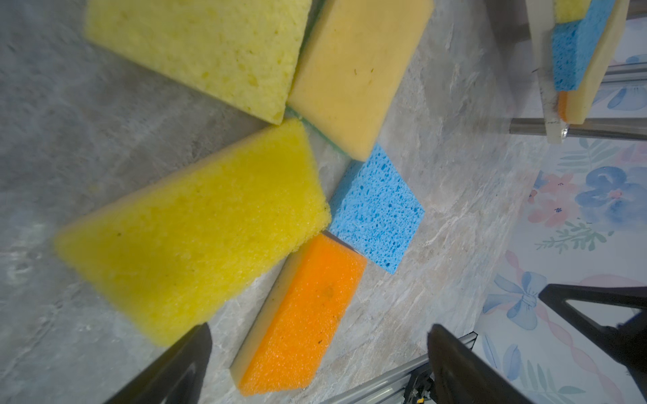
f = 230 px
Please report the distance between the lens and the surface at (367, 306).
Options: 467 mm | 143 mm | 844 mm | 258 mm
258 mm
the surface at (110, 339) further from lens than the surface at (504, 60)
Options: Yes | No
No
What's the straight distance from the surface at (504, 60) over to the surface at (182, 343)?
Options: 427 mm | 757 mm | 241 mm
427 mm
Tell me how far into the scene the surface at (488, 123) sits, measured from the camera.
Options: 321 mm | 537 mm | 898 mm | 1503 mm
321 mm
Between the surface at (182, 343) and the surface at (395, 127), which is further from where the shot was taken?
Options: the surface at (395, 127) | the surface at (182, 343)
the surface at (395, 127)
